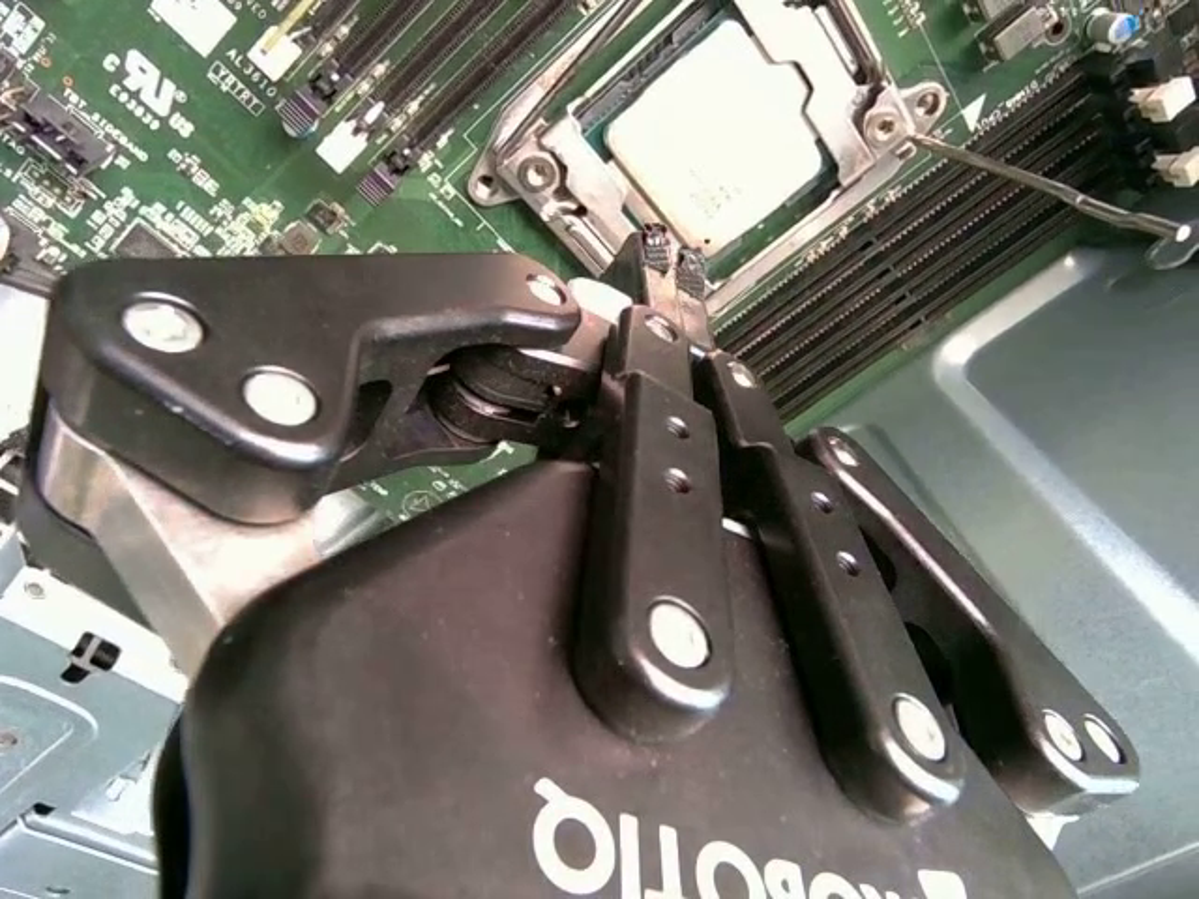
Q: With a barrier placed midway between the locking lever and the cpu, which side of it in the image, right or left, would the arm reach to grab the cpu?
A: left
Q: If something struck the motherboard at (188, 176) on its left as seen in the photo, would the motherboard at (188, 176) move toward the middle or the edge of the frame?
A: the middle
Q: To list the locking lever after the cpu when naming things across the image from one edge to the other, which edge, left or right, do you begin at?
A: left
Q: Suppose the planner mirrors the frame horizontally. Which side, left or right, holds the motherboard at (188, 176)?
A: right
